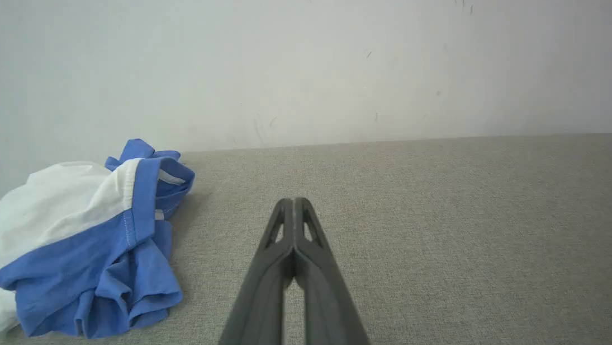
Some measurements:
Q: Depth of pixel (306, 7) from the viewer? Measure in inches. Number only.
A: 18.8
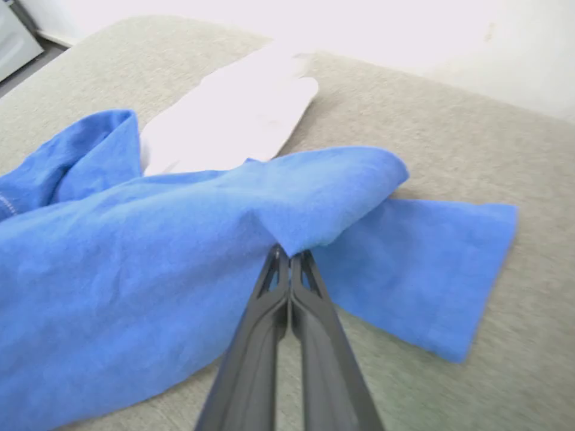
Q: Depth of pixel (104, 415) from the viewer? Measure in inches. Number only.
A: 6.2
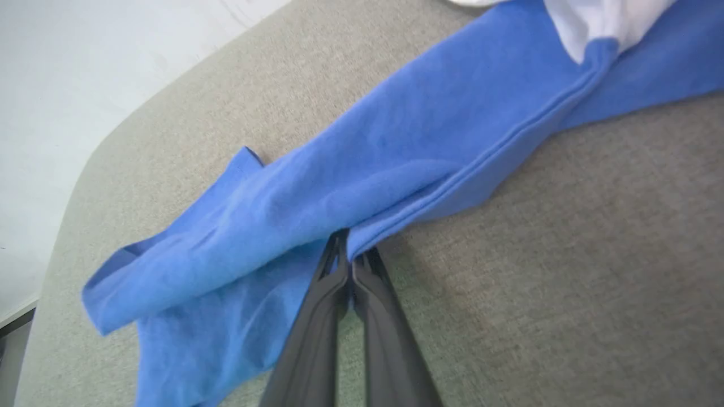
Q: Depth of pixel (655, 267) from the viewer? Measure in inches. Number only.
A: 3.5
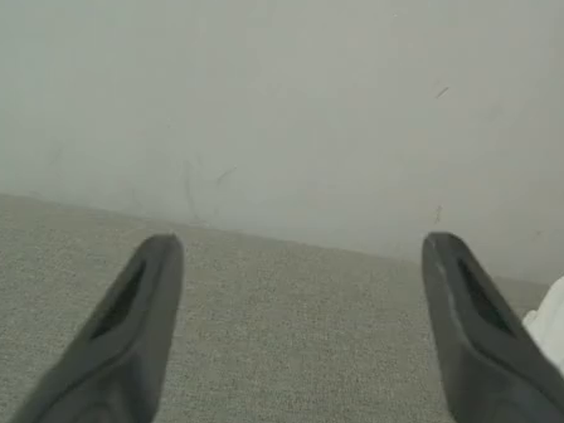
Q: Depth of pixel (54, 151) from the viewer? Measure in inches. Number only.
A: 25.6
